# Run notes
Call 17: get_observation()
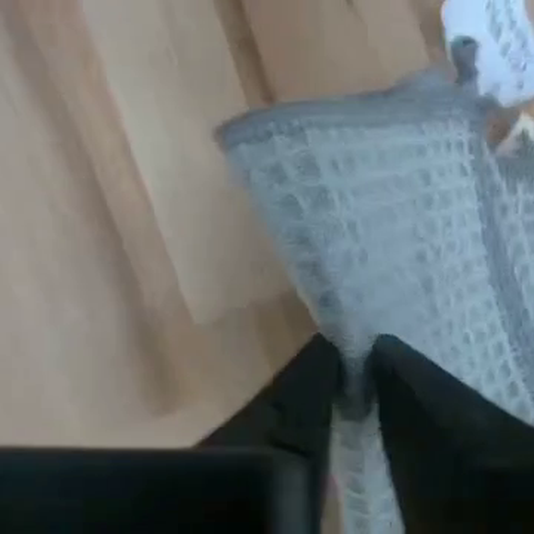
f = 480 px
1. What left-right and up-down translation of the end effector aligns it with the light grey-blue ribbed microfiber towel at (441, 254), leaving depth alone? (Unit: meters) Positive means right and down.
+0.023, -0.012
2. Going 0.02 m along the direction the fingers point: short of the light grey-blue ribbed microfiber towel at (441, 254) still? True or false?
true
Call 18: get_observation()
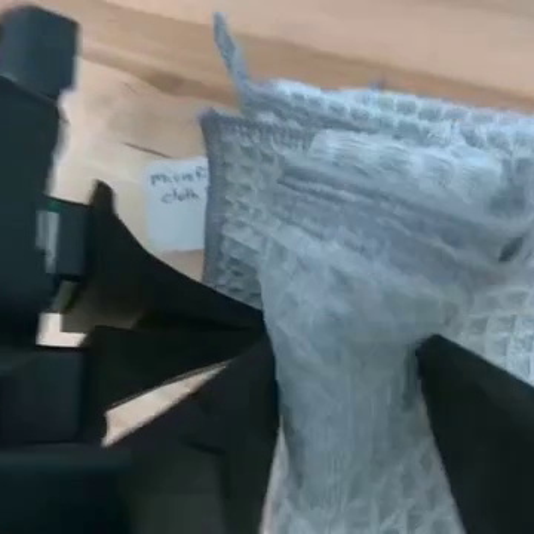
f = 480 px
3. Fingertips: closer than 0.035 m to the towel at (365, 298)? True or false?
true
